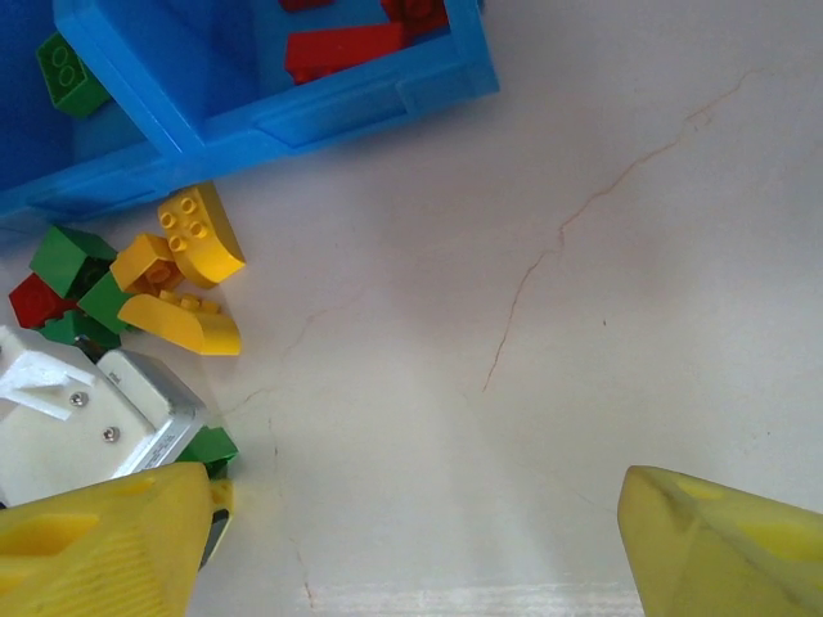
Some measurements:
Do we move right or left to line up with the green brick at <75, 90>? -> It's left for the green brick at <75, 90>.
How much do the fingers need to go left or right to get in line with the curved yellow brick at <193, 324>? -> Estimate: 4.6 in to the left.
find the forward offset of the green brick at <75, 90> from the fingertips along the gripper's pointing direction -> I'd say 10.9 in.
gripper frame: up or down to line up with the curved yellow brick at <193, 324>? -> Shift down.
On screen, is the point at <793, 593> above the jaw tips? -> No.
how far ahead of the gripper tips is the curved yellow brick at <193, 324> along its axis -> About 6.5 in.
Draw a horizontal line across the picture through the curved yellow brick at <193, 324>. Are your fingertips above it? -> No.
